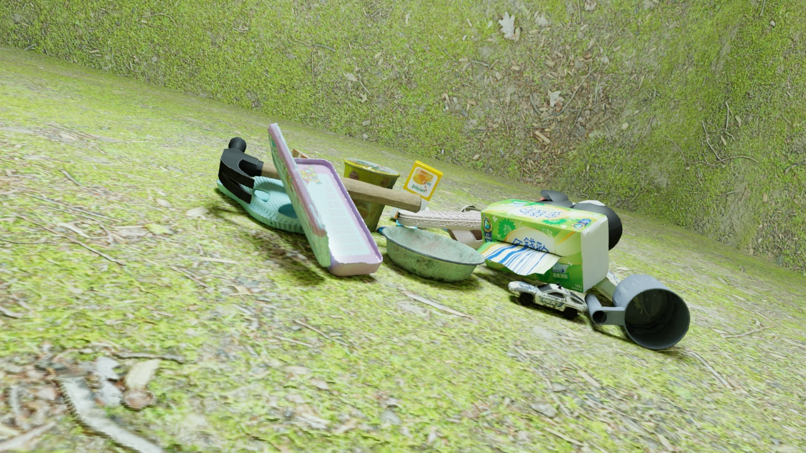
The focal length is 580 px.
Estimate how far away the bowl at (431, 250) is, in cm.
85.0
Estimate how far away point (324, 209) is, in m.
0.714
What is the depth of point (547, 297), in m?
0.797
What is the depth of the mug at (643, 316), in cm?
81.4
